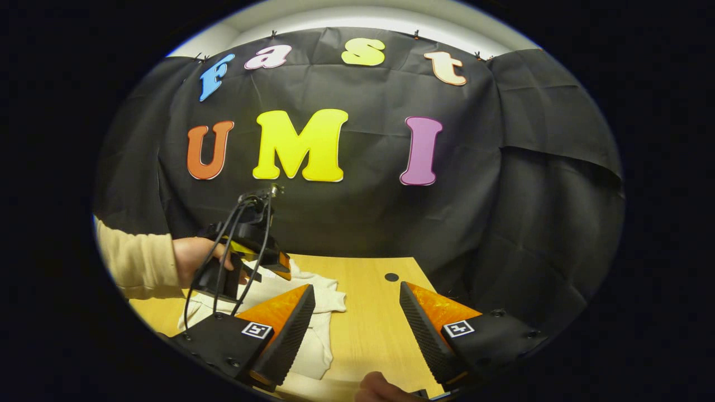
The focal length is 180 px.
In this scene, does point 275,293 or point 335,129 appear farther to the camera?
point 335,129

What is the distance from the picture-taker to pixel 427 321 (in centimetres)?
7.8

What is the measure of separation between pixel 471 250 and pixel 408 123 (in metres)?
0.79

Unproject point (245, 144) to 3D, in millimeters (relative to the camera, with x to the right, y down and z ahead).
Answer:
(-463, -287, 593)

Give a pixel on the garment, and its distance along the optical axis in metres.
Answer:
[319,337], 0.309 metres

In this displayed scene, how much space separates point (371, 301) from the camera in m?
0.48

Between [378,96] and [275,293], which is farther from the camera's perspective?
[378,96]

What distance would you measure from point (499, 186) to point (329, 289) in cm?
90.5

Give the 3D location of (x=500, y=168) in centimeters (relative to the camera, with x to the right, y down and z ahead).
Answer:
(71.3, -20.8, 66.9)

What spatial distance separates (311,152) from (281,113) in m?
0.24

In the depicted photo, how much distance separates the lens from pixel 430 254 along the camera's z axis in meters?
0.82

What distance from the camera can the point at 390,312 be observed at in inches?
17.00

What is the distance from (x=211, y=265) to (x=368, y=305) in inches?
17.47

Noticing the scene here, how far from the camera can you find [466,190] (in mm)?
734

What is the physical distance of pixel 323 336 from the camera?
0.32m

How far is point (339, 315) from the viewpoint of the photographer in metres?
0.41

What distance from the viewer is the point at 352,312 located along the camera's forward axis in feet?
1.40

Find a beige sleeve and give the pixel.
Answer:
(134, 262)
